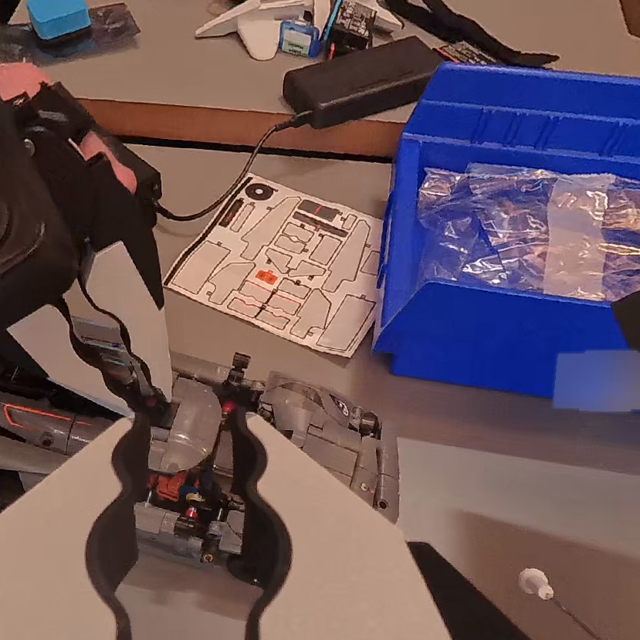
Prompt: Does the point at <590, 216> lie beyond 50 inches of the camera?
Response: No.

Prompt: How far is the point at <282, 471> from where the picture was taken in inches?
Response: 4

Prompt: What distance separates the point at <360, 445> from the camera in inches?
Response: 14

Prompt: Ranking the point at <18, 618> and the point at <157, 343> by distance from the camera, which comes out farther?
Response: point at <157, 343>

Prompt: What's the spatial distance between the point at <282, 471> and the point at <18, 618> in inches?
Response: 2

Prompt: Estimate the camera's range to the point at <194, 320>. Give it in inches.
Response: 19

